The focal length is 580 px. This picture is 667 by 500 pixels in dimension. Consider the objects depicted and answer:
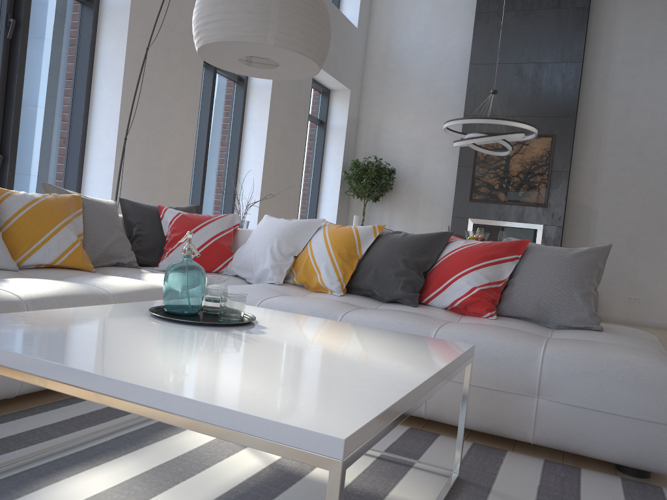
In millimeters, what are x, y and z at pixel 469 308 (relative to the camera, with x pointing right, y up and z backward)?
(663, -286, -2805)

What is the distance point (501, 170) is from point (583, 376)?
6.36 metres

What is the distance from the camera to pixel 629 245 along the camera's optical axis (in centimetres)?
770

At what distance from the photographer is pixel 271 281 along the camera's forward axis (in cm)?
323

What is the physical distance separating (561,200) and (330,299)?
19.4ft

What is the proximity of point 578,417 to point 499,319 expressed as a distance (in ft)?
2.38

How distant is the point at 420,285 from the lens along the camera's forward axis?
9.66 ft

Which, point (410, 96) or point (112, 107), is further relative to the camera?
point (410, 96)

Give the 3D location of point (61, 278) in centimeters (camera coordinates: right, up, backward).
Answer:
(-124, -13, -264)

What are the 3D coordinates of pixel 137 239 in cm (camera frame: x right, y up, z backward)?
(-121, 7, -356)

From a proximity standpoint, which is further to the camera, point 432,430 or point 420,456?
point 432,430

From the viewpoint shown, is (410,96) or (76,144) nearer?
(76,144)

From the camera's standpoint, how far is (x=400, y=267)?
2.98 m

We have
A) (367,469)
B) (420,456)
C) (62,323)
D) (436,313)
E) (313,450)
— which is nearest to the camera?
(313,450)

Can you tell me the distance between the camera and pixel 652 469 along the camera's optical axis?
6.54 ft

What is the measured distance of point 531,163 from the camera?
7.90m

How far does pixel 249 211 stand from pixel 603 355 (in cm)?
524

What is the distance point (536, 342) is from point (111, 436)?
1571mm

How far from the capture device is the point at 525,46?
7.99 m

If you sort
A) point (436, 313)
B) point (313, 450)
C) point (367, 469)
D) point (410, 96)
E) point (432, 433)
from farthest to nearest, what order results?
point (410, 96) > point (436, 313) > point (432, 433) > point (367, 469) > point (313, 450)

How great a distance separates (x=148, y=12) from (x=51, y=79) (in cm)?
98

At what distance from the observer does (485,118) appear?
19.2ft

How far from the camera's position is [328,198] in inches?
354
